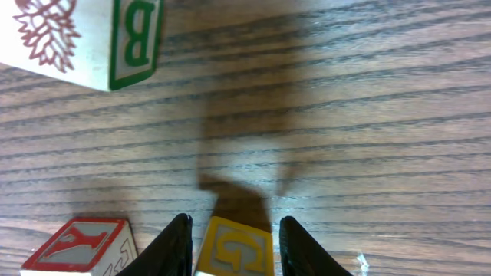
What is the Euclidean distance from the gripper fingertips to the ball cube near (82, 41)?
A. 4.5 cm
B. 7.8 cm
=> B
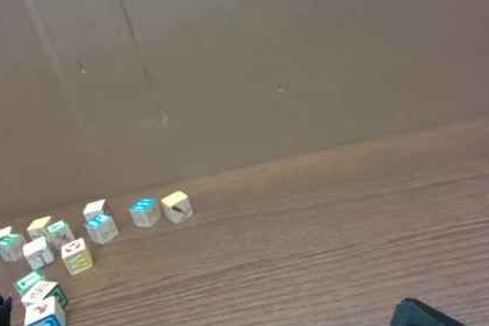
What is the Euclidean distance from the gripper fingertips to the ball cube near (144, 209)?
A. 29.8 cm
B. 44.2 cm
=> B
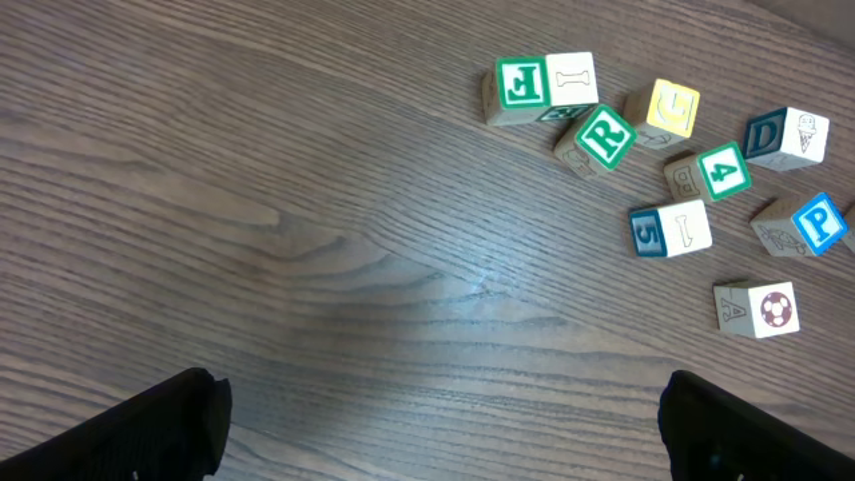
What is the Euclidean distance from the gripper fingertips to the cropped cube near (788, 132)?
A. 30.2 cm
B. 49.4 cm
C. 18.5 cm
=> A
